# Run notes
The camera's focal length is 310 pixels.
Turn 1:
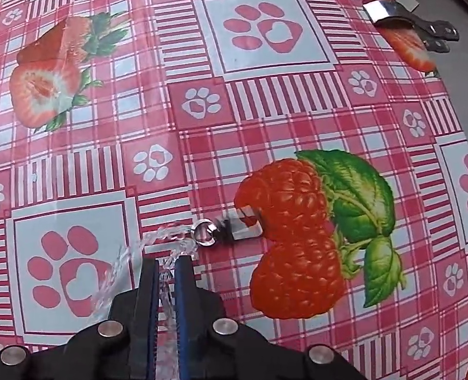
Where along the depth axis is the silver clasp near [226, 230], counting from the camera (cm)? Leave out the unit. 14.5
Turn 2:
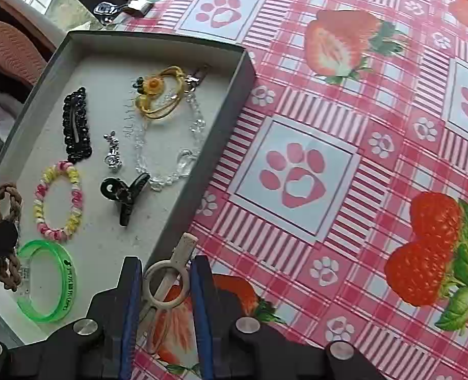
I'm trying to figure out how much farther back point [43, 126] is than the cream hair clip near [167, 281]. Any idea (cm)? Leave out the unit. 16.5
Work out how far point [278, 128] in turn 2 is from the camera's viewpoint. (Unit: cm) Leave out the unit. 22.9
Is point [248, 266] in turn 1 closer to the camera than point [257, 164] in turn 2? Yes
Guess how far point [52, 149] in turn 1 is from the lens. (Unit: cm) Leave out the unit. 14.7
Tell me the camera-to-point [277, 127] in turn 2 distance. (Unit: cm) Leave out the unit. 23.0
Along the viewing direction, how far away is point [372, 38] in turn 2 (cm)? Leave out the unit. 22.6
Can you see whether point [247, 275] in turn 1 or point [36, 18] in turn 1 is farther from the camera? point [36, 18] in turn 1
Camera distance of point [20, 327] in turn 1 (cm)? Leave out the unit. 12.4
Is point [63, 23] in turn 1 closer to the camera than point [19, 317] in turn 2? Yes
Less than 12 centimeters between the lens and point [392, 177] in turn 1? No
